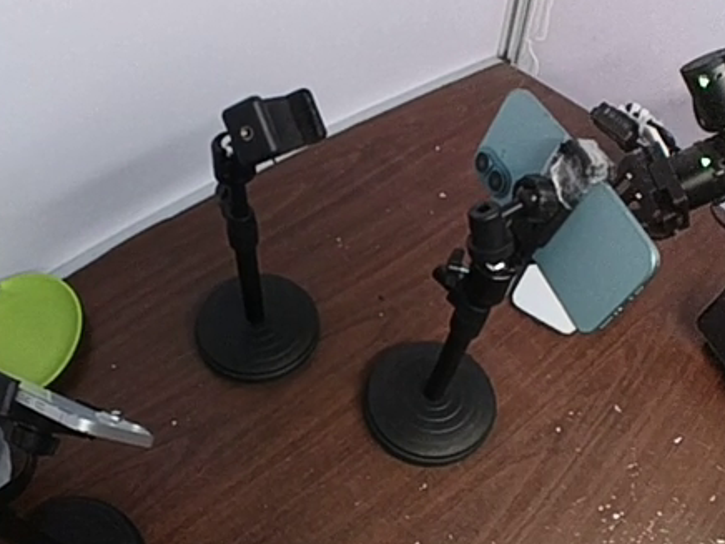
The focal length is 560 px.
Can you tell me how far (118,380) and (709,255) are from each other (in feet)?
2.199

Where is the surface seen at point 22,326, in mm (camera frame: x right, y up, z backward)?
(-331, -49, -475)

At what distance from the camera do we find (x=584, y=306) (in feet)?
0.986

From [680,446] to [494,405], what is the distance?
0.624ft

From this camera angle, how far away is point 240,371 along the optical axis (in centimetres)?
45.3

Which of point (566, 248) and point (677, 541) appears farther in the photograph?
point (677, 541)

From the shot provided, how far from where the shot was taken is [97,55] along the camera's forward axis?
17.60 inches

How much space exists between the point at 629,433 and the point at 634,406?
0.029 metres

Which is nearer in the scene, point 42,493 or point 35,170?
point 42,493

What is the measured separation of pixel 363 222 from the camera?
0.591 metres

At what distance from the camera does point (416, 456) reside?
1.372 feet

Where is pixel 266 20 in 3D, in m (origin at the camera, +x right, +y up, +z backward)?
(-0.097, 0.270, -0.554)

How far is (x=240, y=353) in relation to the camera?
462 mm

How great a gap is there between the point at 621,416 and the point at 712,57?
332 millimetres

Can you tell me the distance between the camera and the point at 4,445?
35.7cm

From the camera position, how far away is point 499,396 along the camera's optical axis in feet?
1.537

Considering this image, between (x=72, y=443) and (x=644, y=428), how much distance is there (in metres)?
0.506

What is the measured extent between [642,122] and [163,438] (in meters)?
0.531

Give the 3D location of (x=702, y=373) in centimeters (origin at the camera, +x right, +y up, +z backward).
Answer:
(34.9, -9.5, -49.5)

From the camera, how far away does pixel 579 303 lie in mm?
304

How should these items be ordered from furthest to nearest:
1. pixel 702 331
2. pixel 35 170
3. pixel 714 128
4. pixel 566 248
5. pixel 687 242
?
pixel 687 242 > pixel 702 331 > pixel 35 170 > pixel 714 128 > pixel 566 248

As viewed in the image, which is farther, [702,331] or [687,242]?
[687,242]

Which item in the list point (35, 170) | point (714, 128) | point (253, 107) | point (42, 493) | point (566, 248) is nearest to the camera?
point (253, 107)
